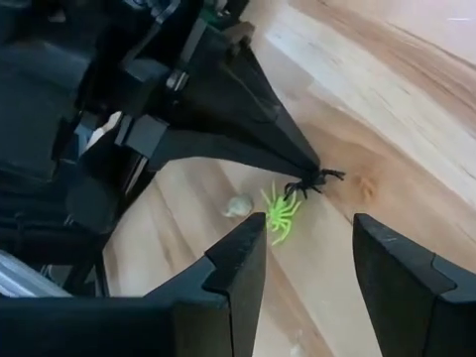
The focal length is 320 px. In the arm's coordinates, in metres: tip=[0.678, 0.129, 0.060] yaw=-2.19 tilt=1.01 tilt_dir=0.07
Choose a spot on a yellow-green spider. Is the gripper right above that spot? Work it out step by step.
Yellow-green spider: at (282, 207)
Spot straight below the gripper: (383, 244)
Offset right in the image ~ -0.057 m
Offset up in the image ~ 0.026 m
Image right, in the arm's axes = (cos(yaw), sin(yaw)) = (cos(-2.19), sin(-2.19)) = (-0.580, -0.814)
Image up, in the arm's axes = (-sin(yaw), cos(yaw)) = (0.814, -0.580)
Move = offset right * image right + offset up * image up = -0.057 * (-0.580, -0.814) + 0.026 * (0.814, -0.580) = (0.054, 0.031) m
New position = tip + move = (0.678, 0.129) + (0.054, 0.031) = (0.732, 0.160) m
Length of the move = sqrt(0.054**2 + 0.031**2) = 0.062 m
Lined up (within 0.02 m)? 0.062 >= 0.02, so no
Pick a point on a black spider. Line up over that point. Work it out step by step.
Black spider: at (312, 181)
Spot straight below the gripper: (383, 244)
Offset right in the image ~ -0.034 m
Offset up in the image ~ 0.035 m
Image right, in the arm's axes = (cos(yaw), sin(yaw)) = (cos(-2.19), sin(-2.19)) = (-0.580, -0.814)
Image up, in the arm's axes = (-sin(yaw), cos(yaw)) = (0.814, -0.580)
Move = offset right * image right + offset up * image up = -0.034 * (-0.580, -0.814) + 0.035 * (0.814, -0.580) = (0.048, 0.007) m
New position = tip + move = (0.678, 0.129) + (0.048, 0.007) = (0.726, 0.136) m
Length of the move = sqrt(0.048**2 + 0.007**2) = 0.049 m
Lined up already (within 0.02 m)? 0.049 >= 0.02, so no
